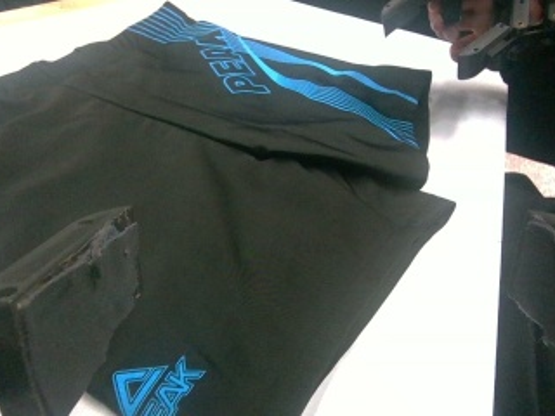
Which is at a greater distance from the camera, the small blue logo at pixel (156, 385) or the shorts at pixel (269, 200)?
The shorts is more distant.
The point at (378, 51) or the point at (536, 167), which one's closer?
The point at (378, 51) is the nearer one.
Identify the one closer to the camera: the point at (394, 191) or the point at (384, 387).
The point at (384, 387) is closer to the camera.
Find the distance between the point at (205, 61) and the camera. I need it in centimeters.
About 37.3 cm.
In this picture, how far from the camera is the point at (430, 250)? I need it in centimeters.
The point at (430, 250) sits about 22.3 cm away.
